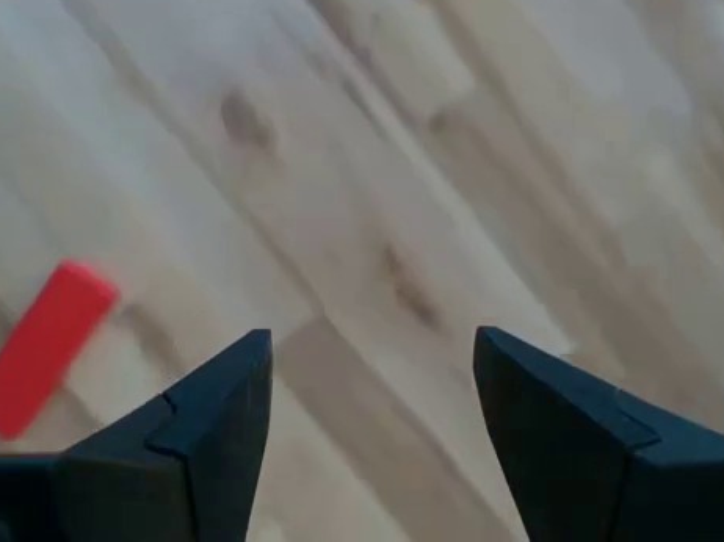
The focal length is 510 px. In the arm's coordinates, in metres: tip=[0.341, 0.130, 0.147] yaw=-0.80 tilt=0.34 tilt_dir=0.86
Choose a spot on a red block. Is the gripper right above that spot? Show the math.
Red block: pixel (19, 383)
Where the gripper would land: (361, 289)
Offset right in the picture ~ -0.169 m
Offset up in the picture ~ -0.046 m
Picture right, in the arm's axes = (cos(yaw), sin(yaw)) = (cos(-0.80), sin(-0.80)) = (0.697, -0.717)
Picture up, in the arm's axes = (-sin(yaw), cos(yaw)) = (0.717, 0.697)
Move = offset right * picture right + offset up * picture up = -0.169 * (0.697, -0.717) + (-0.046) * (0.717, 0.697) = (-0.151, 0.089) m
Target = tip + move = (0.341, 0.130) + (-0.151, 0.089) = (0.190, 0.219) m
Length of the move = sqrt((-0.151)**2 + 0.089**2) = 0.175 m
Lined up (within 0.02 m)? 0.175 >= 0.02, so no
